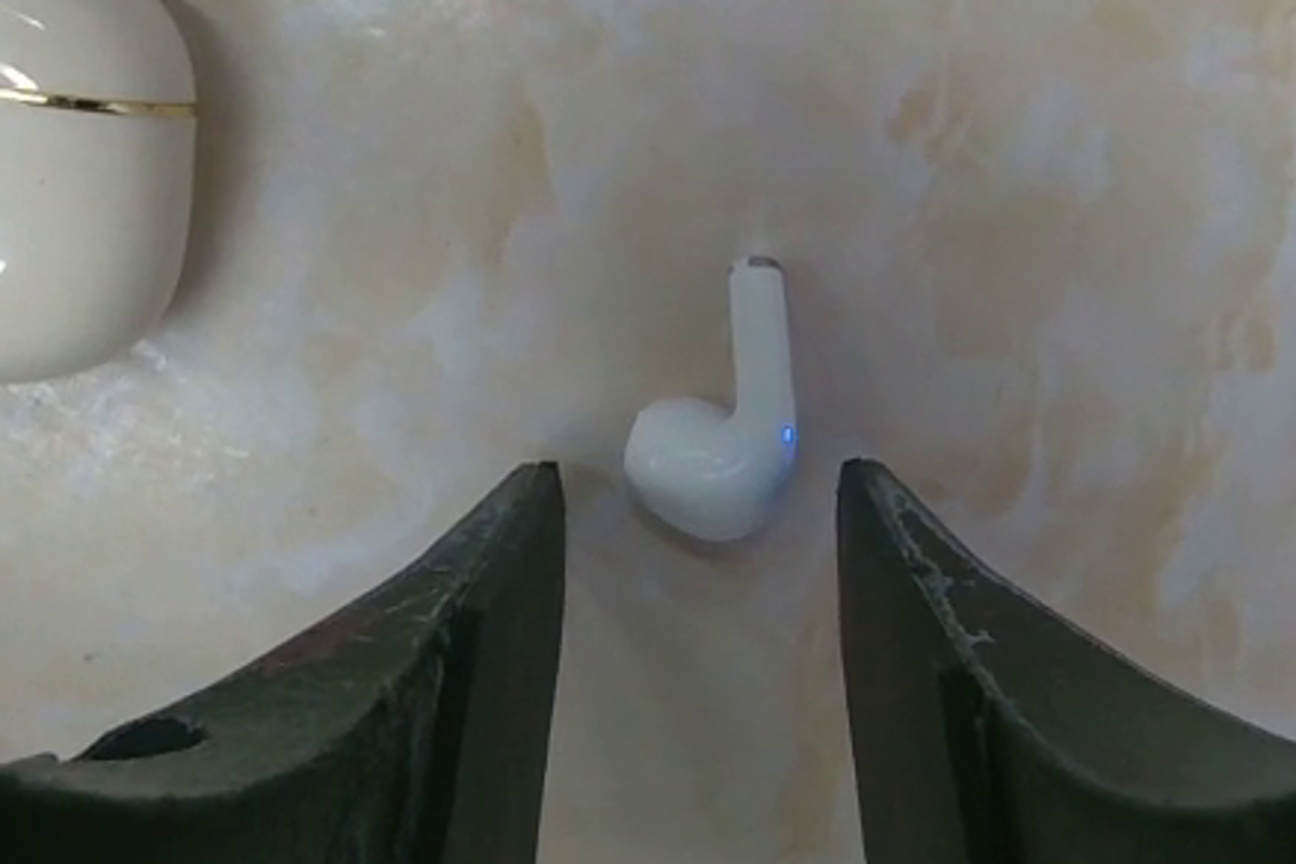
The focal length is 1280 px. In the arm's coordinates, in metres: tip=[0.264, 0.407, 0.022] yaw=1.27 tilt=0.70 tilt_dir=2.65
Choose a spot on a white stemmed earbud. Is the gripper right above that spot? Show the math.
White stemmed earbud: pixel (723, 436)
Where the gripper would land: (700, 502)
Error right in the picture ≈ 0.003 m
Error up in the picture ≈ 0.008 m
Picture right, in the arm's axes = (cos(yaw), sin(yaw)) = (cos(1.27), sin(1.27)) = (0.296, 0.955)
Picture up, in the arm's axes = (-sin(yaw), cos(yaw)) = (-0.955, 0.296)
Move = error right * picture right + error up * picture up = 0.003 * (0.296, 0.955) + 0.008 * (-0.955, 0.296) = (-0.007, 0.005) m
Goal = tip + move = (0.264, 0.407) + (-0.007, 0.005) = (0.257, 0.412) m
Distance to move = sqrt((-0.007)^2 + 0.005^2) = 0.009 m
Lined up (within 0.02 m)? 0.009 < 0.02, so yes
